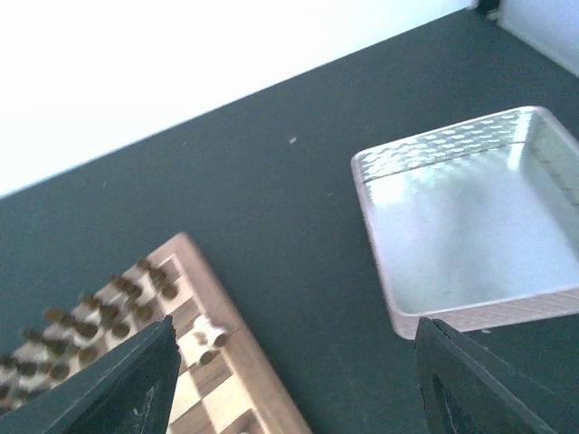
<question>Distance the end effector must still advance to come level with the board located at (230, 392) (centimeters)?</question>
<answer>Looks like 11.3cm.</answer>
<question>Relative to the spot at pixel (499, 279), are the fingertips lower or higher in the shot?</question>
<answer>In the shot, the fingertips appear lower than the spot at pixel (499, 279).</answer>
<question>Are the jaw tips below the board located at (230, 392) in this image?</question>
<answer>No.</answer>
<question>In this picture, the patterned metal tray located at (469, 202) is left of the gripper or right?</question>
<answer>Confirmed: right.</answer>
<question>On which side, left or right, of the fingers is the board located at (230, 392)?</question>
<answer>Left, no doubt.</answer>
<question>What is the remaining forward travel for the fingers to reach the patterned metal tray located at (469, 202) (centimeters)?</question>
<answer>Approximately 23.5cm.</answer>
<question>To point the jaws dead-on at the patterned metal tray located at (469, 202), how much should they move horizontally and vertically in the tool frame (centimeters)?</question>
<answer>It's 16.5cm to the right and 6.0cm down.</answer>
